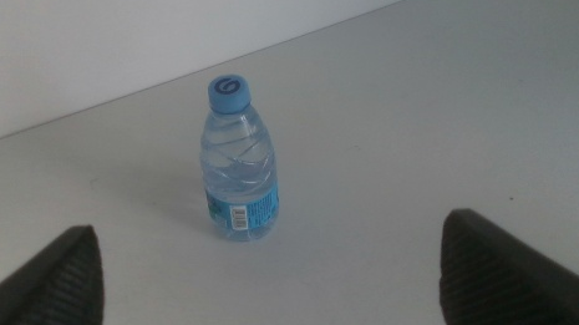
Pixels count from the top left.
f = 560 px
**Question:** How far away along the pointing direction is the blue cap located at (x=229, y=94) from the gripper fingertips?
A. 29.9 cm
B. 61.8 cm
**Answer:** A.

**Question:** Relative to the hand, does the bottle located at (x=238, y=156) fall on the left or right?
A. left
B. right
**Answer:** A.

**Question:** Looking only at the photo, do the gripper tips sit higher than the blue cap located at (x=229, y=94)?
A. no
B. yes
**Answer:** A.

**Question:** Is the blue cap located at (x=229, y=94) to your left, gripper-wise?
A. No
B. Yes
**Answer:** B.

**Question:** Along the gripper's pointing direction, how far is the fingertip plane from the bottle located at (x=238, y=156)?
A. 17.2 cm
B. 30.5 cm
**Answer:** B.

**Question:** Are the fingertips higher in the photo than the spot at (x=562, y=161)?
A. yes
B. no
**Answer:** B.

